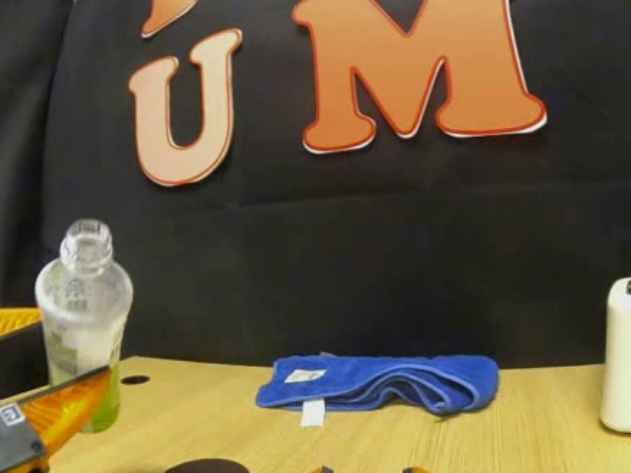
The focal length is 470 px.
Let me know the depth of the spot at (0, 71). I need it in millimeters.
Roughly 944 mm

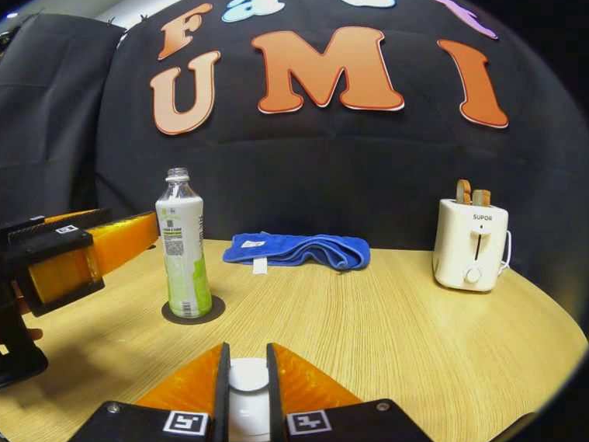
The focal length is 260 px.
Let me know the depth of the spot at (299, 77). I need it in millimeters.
Roughly 523 mm

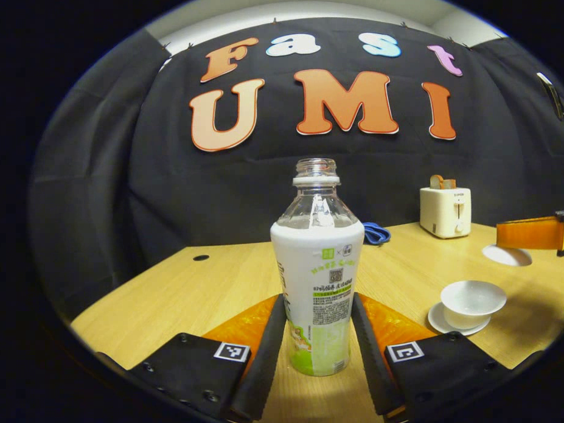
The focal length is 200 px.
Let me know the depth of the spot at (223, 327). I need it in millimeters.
Roughly 95 mm

